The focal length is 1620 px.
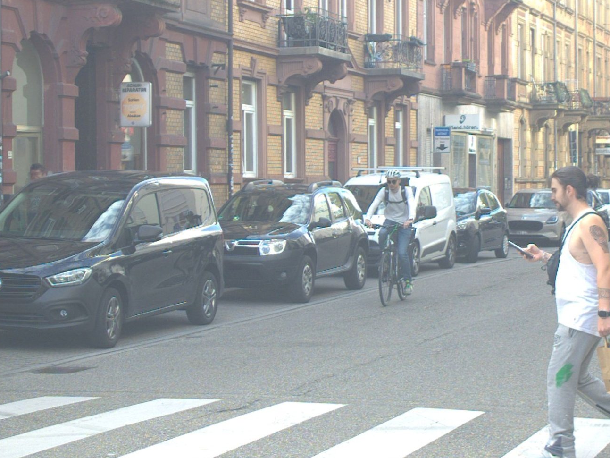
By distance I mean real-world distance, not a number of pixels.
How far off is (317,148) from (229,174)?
542cm

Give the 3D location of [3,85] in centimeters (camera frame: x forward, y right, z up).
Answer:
(2359, -443, 209)

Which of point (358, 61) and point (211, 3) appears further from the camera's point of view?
point (358, 61)

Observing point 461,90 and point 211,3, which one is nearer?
point 211,3

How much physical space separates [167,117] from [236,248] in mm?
7674

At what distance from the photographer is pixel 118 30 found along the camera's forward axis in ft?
84.6

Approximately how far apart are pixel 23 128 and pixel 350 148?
1712cm

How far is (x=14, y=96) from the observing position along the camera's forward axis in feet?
78.4

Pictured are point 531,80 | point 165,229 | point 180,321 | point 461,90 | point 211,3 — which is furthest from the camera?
point 531,80

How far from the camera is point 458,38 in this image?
49.9m

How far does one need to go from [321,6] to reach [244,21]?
5010mm

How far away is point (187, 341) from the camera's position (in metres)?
17.7

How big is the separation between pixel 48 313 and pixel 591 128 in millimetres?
57632

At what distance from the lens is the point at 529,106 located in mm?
55380

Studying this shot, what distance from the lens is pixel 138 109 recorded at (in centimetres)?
2744

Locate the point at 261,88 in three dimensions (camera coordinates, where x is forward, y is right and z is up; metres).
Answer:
(34.83, -0.95, 3.02)

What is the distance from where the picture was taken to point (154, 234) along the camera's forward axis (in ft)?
56.9

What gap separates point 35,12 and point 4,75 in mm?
1196

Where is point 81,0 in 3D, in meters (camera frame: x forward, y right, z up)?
(25.42, -3.52, 3.58)

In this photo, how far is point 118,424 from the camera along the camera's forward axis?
35.2 ft

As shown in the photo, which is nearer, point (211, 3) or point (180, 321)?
point (180, 321)

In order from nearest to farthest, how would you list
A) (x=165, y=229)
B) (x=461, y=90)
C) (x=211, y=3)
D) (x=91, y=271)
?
(x=91, y=271) → (x=165, y=229) → (x=211, y=3) → (x=461, y=90)

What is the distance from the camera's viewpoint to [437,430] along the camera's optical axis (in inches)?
414
